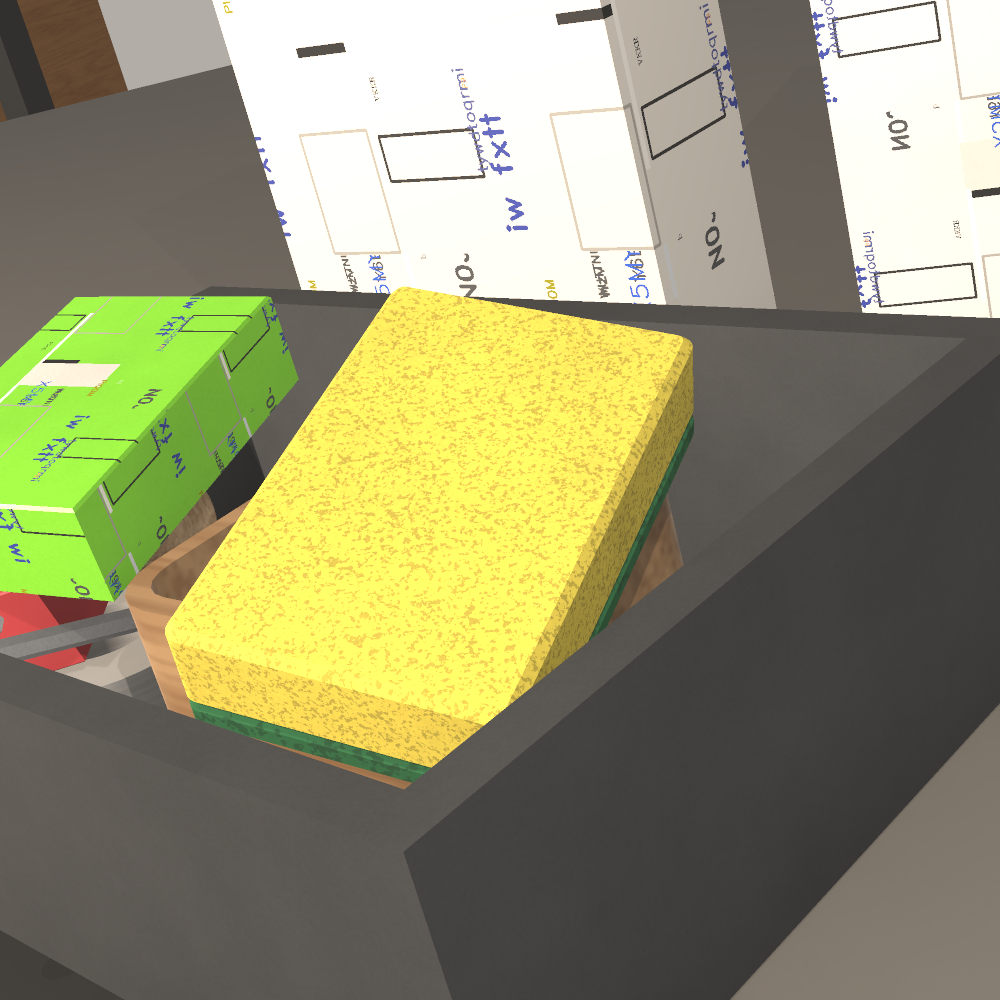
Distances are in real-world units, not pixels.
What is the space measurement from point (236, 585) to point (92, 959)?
9.2cm

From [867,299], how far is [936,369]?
14.9 centimetres

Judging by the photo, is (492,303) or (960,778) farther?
(492,303)

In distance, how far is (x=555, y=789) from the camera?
0.879 feet

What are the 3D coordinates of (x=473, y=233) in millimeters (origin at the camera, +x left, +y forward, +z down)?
(9, 558, -88)

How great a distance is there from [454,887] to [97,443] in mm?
204

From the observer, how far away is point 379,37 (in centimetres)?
54.3

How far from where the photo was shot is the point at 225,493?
57.3cm

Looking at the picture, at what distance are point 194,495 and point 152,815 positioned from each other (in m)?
0.15

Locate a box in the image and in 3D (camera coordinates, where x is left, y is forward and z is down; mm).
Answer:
(125, 430), at (93, 423, -17)

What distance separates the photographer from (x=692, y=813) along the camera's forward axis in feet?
0.97

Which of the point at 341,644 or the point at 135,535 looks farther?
the point at 135,535

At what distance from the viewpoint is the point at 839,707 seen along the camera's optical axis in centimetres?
32.6

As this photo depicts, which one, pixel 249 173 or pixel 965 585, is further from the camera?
pixel 249 173

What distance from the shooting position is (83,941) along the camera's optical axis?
1.164ft

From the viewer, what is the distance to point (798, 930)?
324 mm

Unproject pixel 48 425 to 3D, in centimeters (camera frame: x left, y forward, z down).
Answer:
(11.6, 43.4, -1.9)

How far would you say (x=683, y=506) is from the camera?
1.480ft
